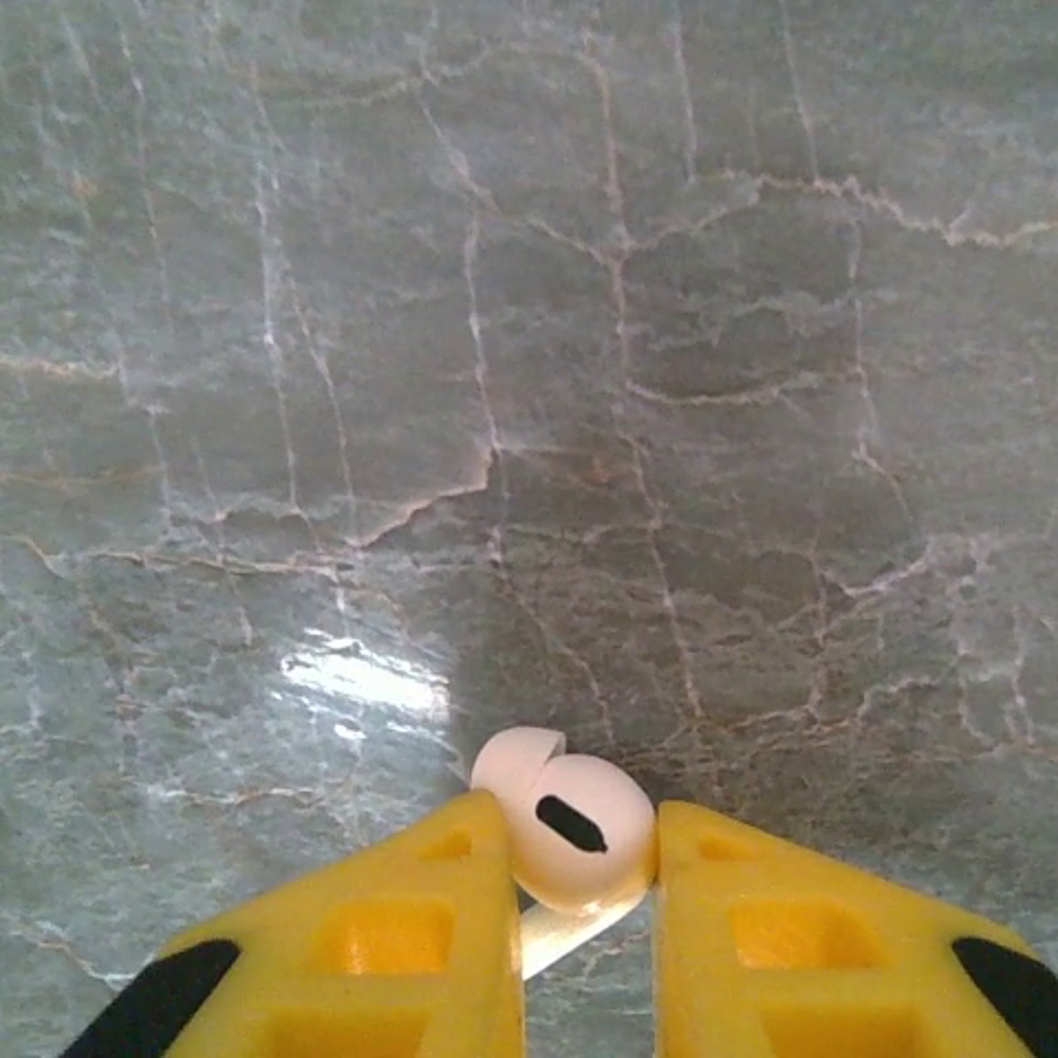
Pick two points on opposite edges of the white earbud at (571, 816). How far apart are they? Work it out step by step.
Actual span ≈ 2.0 cm
Edges: (529, 729), (615, 905)
Apparent span = √((615 - 529)² + (905 - 729)²) = 196 px
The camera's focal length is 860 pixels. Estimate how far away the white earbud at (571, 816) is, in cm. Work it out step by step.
Depth = focal length × actual span / apparent span = 860 × 2.0 / 196 = 8.8 cm
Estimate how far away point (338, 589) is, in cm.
9.5
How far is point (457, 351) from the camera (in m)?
0.09
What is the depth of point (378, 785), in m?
0.10
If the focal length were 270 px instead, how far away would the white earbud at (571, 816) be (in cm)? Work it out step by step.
Depth = focal length × actual span / apparent span = 270 × 2.0 / 196 = 2.8 cm
